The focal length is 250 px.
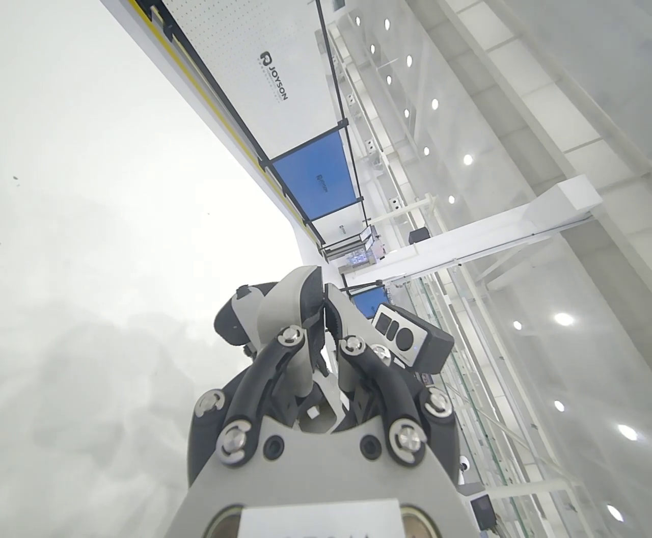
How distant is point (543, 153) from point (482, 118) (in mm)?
1091

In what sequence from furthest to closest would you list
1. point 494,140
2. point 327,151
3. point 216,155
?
1. point 494,140
2. point 327,151
3. point 216,155

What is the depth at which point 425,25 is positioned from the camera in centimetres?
396.9

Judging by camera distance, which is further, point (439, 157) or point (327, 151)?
point (439, 157)

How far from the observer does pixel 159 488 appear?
0.164 metres

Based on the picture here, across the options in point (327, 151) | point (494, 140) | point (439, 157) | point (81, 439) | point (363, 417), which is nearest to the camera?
point (363, 417)

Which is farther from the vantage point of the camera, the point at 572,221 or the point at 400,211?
the point at 400,211

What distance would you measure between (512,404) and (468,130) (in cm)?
495.6

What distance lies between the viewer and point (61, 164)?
0.574 ft

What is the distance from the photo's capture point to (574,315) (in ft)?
9.836

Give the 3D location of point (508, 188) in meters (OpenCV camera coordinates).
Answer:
(2.857, -1.481, 3.496)

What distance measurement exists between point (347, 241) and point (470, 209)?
2.291 m

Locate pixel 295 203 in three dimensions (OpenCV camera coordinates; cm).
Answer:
(-39.5, -116.4, 327.1)

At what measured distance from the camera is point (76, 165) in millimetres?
186

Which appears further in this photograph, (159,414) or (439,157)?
(439,157)

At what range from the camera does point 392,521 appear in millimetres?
46

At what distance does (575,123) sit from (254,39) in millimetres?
3723

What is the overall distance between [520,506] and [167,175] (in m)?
6.702

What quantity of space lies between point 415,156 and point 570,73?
2726 mm

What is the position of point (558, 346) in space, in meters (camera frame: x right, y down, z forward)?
(3.469, 0.911, 3.311)

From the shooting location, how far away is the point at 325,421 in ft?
0.528

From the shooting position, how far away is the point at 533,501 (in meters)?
3.811

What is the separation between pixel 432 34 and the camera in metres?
3.932
